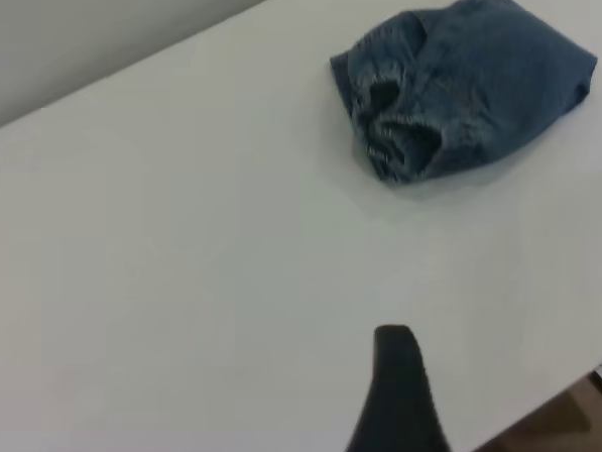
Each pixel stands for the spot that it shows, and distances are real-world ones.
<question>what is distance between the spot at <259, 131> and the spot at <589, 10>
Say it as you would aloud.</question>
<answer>Thirty-nine centimetres</answer>
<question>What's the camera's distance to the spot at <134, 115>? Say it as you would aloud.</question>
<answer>Sixty-nine centimetres</answer>
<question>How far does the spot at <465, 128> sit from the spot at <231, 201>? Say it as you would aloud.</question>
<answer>Twenty-three centimetres</answer>
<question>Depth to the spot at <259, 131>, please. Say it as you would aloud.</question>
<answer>Sixty-five centimetres</answer>
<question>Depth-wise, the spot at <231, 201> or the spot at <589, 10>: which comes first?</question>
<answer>The spot at <231, 201></answer>
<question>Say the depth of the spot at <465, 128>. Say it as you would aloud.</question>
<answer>Fifty-three centimetres</answer>
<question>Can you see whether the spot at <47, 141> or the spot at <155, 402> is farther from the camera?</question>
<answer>The spot at <47, 141></answer>
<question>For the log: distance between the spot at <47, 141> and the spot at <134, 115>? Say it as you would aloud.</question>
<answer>Ten centimetres</answer>
